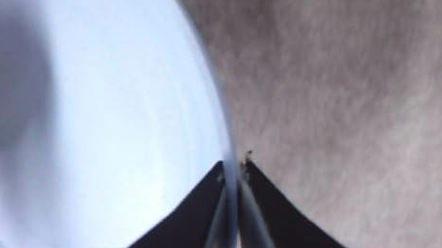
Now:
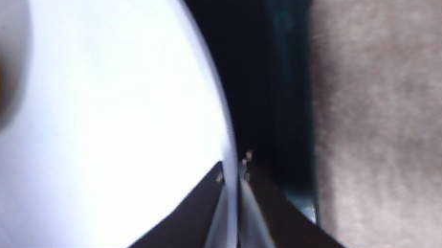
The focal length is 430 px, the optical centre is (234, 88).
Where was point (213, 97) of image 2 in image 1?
moved
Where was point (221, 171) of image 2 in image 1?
on the gripper
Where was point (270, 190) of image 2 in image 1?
on the gripper
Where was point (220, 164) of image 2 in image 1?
on the gripper
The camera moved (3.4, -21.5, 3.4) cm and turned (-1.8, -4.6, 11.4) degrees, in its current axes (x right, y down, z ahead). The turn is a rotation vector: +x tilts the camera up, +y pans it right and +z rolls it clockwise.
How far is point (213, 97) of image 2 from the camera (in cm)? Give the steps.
Match in image 1: it moved, so can't triangulate
Depth by eye ~ 11.2 cm
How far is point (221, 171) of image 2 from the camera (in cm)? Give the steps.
Match in image 1: it moves with the camera, so can't triangulate
Depth by eye ~ 11.8 cm
